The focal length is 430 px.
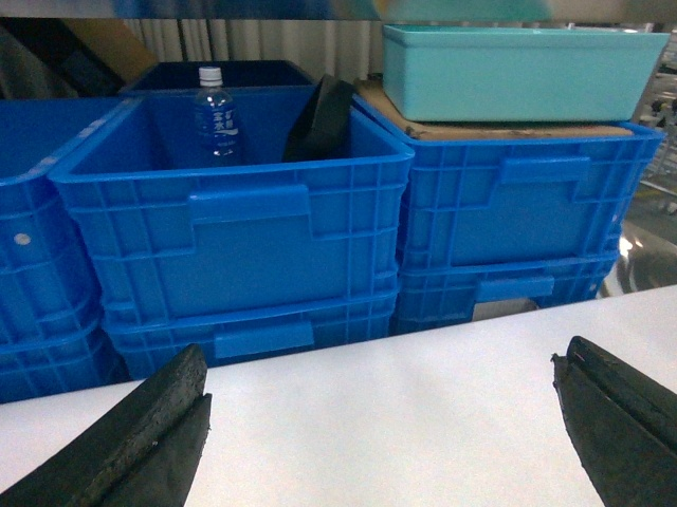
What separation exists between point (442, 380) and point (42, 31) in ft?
3.83

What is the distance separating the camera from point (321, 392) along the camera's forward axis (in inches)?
16.62

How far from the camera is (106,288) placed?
15.73 inches

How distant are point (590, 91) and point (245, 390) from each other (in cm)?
53.5

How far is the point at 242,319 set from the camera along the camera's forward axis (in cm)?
43.7

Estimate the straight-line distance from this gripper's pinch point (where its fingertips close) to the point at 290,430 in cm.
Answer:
31.8

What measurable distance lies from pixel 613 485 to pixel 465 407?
0.34 m

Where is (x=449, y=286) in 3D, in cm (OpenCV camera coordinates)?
(12.6, 2.9, 54.0)

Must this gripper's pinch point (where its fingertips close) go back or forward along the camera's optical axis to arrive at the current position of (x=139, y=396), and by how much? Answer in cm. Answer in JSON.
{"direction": "back", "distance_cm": 2.1}

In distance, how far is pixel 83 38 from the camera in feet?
3.34

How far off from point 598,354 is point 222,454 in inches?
13.67

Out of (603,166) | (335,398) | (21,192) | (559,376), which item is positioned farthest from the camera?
(603,166)

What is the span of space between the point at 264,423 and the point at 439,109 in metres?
0.41

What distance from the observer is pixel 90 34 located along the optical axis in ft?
3.52

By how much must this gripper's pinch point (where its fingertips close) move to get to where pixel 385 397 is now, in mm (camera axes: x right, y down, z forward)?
(27, 109, 319)

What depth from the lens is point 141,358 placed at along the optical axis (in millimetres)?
445

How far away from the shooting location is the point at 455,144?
1.462ft

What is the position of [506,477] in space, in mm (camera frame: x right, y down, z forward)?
(128, 175, 347)

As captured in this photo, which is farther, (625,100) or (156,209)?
(625,100)

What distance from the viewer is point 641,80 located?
526 mm

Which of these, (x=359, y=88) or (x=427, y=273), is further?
(x=359, y=88)

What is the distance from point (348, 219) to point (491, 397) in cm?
22.6

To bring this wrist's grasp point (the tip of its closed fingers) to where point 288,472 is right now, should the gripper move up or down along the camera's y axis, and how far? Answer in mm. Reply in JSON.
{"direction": "down", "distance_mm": 149}

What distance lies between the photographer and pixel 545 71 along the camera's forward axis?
502 mm

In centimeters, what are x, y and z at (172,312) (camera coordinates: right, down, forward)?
(-17.7, 4.8, 42.7)

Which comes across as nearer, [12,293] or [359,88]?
[12,293]

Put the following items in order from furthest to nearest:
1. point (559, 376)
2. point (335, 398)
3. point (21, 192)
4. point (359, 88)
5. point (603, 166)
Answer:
1. point (359, 88)
2. point (603, 166)
3. point (335, 398)
4. point (21, 192)
5. point (559, 376)
